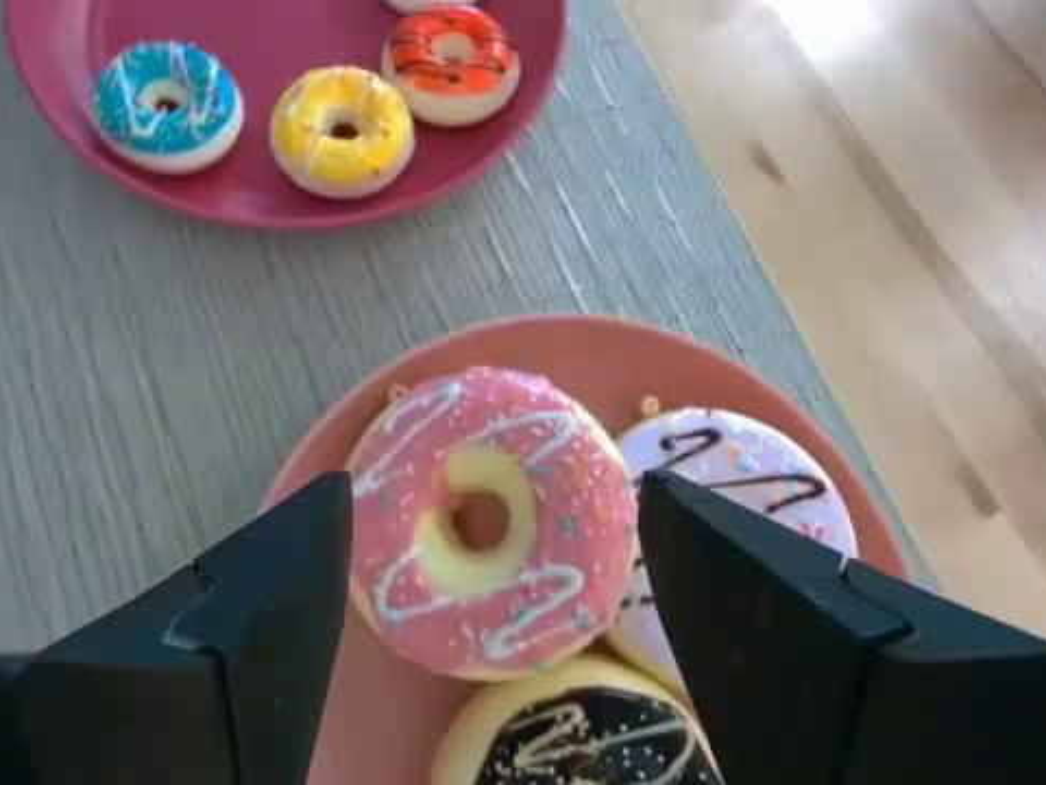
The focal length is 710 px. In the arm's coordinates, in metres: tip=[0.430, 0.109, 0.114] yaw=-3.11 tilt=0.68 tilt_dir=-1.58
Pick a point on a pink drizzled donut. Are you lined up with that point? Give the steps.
Pink drizzled donut: pixel (482, 524)
Spot straight below the gripper: (473, 561)
Error right in the image ≈ 0.002 m
Error up in the image ≈ 0.010 m
Image right, in the arm's axes = (cos(yaw), sin(yaw)) = (cos(-3.11), sin(-3.11)) = (-1.000, -0.032)
Image up, in the arm's axes = (-sin(yaw), cos(yaw)) = (0.032, -1.000)
Move = error right * image right + error up * image up = 0.002 * (-1.000, -0.032) + 0.010 * (0.032, -1.000) = (-0.002, -0.010) m
New position = tip + move = (0.430, 0.109) + (-0.002, -0.010) = (0.428, 0.099) m
Distance to move = sqrt((-0.002)^2 + (-0.010)^2) = 0.010 m
Lined up (within 0.02 m)? 0.010 < 0.02, so yes
